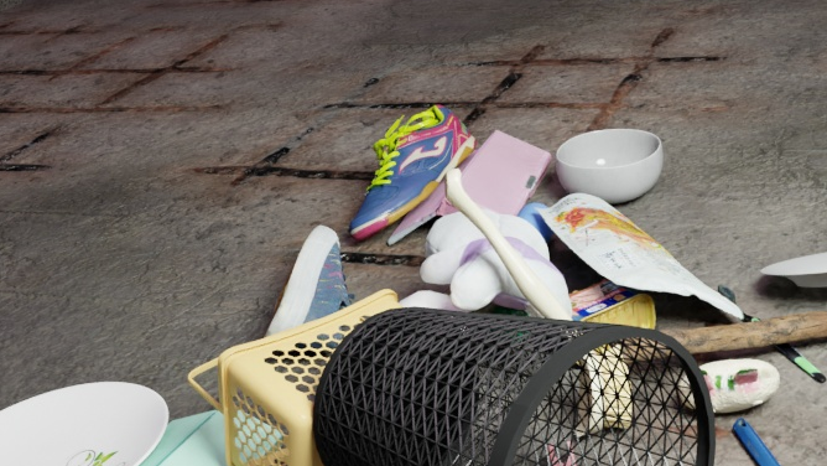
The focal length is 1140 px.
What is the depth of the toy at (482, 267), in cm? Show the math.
Opposite edges: (419, 272), (562, 273)
True size across the line of sight ≈ 13.8 cm
Apparent size = √((562 − 419)² + (273 − 272)²) = 143 px
Distance = focal length × true size / apparent size = 1140 × 13.8 / 143 = 110.0 cm
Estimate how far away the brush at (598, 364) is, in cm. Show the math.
Opposite edges: (456, 168), (602, 430)
True size across the line of sight ≈ 26.0 cm
Apparent size = √((602 − 456)² + (430 − 168)²) = 300 px
Distance = focal length × true size / apparent size = 1140 × 26.0 / 300 = 98.8 cm
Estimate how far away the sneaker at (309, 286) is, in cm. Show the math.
Opposite edges: (322, 224), (277, 333)
True size across the line of sight ≈ 12.9 cm
Apparent size = √((322 − 277)² + (333 − 224)²) = 118 px
Distance = focal length × true size / apparent size = 1140 × 12.9 / 118 = 124.6 cm
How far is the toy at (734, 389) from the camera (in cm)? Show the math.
Opposite edges: (704, 381), (779, 381)
True size across the line of sight ≈ 6.6 cm
Apparent size = 779 − 704 = 75 px
Distance = focal length × true size / apparent size = 1140 × 6.6 / 75 = 100.3 cm
